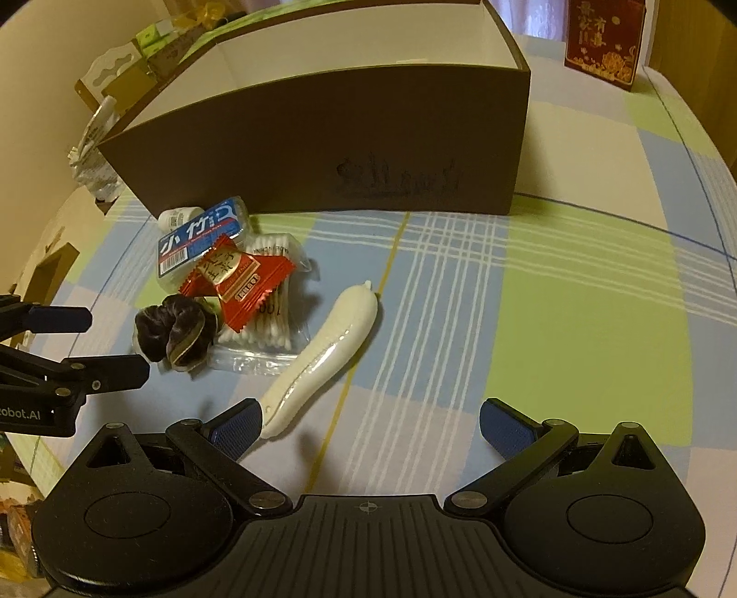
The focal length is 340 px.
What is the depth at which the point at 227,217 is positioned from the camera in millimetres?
240

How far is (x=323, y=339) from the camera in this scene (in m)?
0.193

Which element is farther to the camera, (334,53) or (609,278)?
(334,53)

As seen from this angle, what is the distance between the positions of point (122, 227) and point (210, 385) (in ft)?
0.899

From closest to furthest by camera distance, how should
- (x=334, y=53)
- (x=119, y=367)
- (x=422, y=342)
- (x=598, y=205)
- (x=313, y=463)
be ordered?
(x=119, y=367), (x=313, y=463), (x=422, y=342), (x=598, y=205), (x=334, y=53)

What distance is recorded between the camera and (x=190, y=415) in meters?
0.202

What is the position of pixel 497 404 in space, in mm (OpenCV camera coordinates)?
(49, 32, 121)

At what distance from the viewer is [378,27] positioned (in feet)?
0.948

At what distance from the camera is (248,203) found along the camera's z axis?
266mm

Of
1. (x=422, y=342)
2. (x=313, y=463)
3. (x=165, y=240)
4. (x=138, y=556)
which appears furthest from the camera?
(x=165, y=240)

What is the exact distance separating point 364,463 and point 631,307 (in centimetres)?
19.6

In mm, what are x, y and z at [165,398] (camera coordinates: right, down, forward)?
(-145, 57, 210)

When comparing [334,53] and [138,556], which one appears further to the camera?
[334,53]

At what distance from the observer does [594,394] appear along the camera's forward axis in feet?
0.535

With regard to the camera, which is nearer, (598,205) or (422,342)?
(422,342)

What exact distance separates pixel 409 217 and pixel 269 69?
12.64 inches

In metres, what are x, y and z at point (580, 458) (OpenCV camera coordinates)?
(0.060, 0.039, 0.078)

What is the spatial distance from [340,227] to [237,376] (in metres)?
0.131

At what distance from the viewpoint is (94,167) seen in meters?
0.774

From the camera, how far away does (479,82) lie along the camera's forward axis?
0.466 feet

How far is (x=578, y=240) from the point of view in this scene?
210 millimetres

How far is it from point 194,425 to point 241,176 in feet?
0.690

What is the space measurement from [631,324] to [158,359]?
315mm
